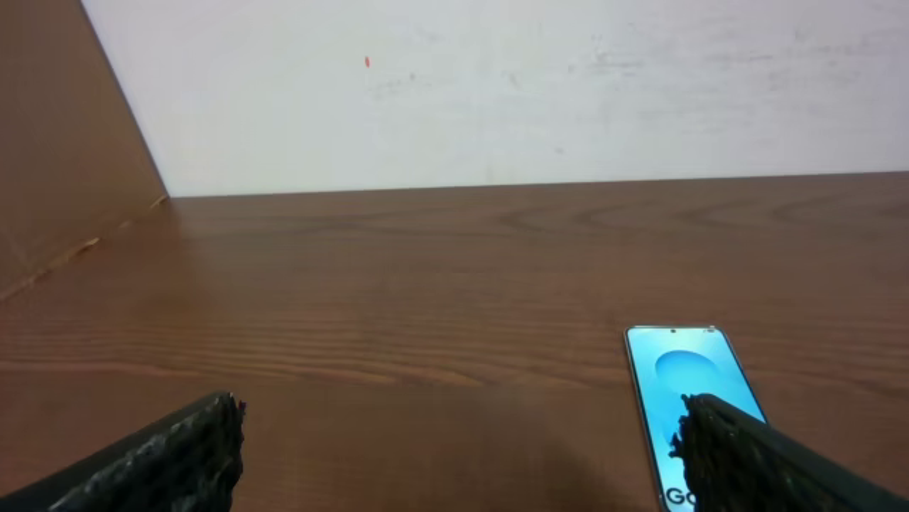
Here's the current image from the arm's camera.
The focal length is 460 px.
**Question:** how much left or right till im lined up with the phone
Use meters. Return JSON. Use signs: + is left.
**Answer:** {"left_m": -0.157}

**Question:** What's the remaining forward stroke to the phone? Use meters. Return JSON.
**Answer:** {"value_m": 0.184}

